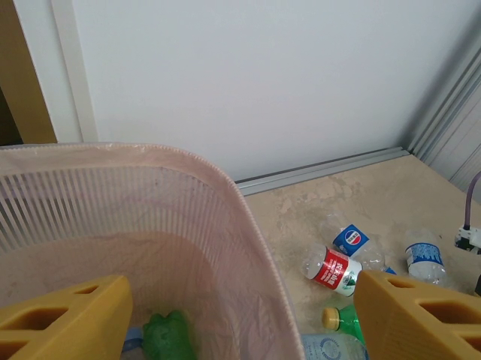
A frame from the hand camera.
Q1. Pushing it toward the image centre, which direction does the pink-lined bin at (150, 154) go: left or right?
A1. Right.

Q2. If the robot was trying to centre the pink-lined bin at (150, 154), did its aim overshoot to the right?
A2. Yes.

